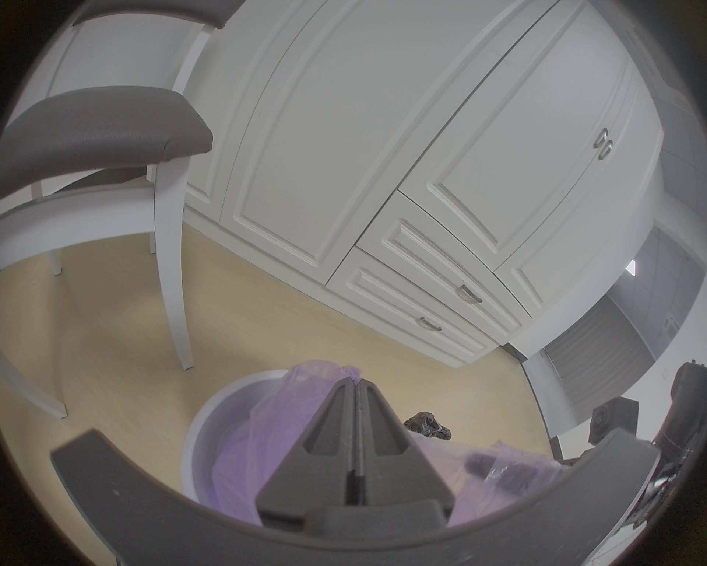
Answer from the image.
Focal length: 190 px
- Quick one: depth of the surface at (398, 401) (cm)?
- approximately 55.5 centimeters
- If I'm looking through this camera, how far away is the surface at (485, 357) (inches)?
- approximately 47.2 inches
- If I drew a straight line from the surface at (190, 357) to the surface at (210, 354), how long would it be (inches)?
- approximately 3.0 inches
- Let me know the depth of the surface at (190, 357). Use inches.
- approximately 11.1 inches
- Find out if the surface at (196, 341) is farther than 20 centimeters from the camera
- yes
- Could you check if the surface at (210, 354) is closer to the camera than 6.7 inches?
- no
